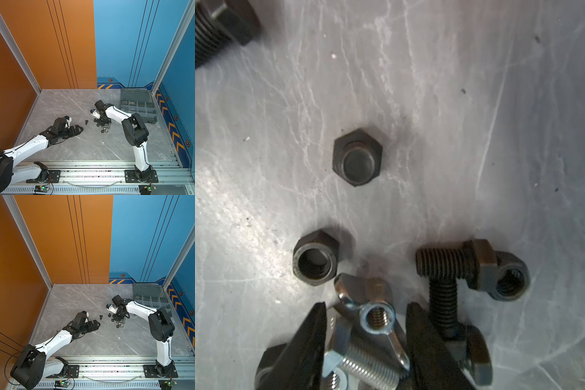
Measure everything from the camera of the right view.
For the silver screw at (368, 368), what's the left/right correction for the gripper?
=> right 0.2 cm
Relative to the gripper's current aim, how far over and up or down is the black nut at (315, 260)?
A: right 2.3 cm; up 1.1 cm
B: left 2.3 cm; up 1.1 cm
=> B
how far forward along the gripper's axis is the black nut at (315, 260) relative to the finger tips
=> 1.9 cm
How much further along its pointing direction must the tool tip go to reach the level of the silver wing nut at (373, 314)?
=> 0.7 cm
find the forward offset of the upright black screw at (357, 157) from the fingertips along the approach axis
=> 0.7 cm
you need to point at the silver wing nut at (373, 314) - up or down in your camera picture?
A: down
B: up
=> A
